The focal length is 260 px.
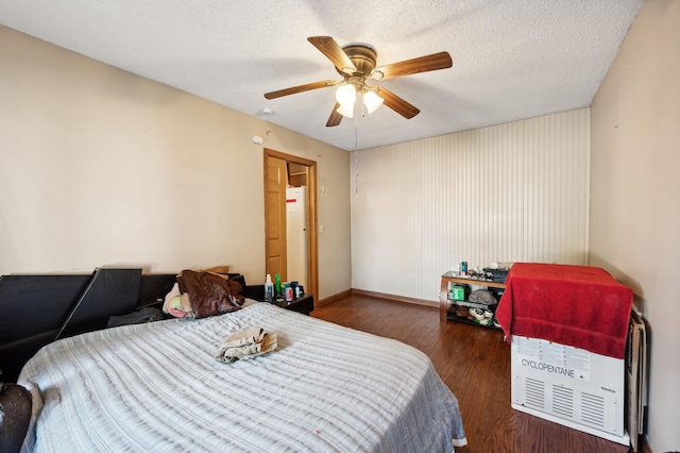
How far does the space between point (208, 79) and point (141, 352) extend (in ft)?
6.75

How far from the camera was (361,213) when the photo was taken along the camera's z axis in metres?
4.47

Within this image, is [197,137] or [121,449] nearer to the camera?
[121,449]

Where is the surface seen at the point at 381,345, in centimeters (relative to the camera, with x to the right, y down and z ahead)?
(23, 64, 138)

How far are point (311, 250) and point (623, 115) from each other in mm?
3325

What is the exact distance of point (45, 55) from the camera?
65.6 inches

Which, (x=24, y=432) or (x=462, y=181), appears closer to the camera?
(x=24, y=432)

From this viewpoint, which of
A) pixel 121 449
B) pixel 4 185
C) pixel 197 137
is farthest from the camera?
pixel 197 137

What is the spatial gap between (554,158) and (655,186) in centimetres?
193

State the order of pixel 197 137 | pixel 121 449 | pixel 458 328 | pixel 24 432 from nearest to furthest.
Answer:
pixel 121 449 < pixel 24 432 < pixel 197 137 < pixel 458 328

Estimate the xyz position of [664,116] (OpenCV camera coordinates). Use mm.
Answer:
(1565, -530, 1236)

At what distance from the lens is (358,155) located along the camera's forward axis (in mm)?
4488

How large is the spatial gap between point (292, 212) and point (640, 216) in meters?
3.66

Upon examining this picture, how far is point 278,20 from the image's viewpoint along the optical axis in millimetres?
1521

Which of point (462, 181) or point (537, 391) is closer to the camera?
point (537, 391)

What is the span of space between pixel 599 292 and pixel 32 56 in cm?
377

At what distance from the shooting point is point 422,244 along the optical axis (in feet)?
12.8

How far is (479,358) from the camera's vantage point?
240cm

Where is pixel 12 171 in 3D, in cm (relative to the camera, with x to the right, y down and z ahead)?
(-196, -33, 154)

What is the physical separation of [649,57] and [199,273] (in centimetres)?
322

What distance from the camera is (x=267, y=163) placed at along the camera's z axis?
3.11 meters

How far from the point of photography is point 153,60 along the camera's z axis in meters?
1.89

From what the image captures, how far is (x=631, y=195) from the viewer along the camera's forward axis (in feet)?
5.31
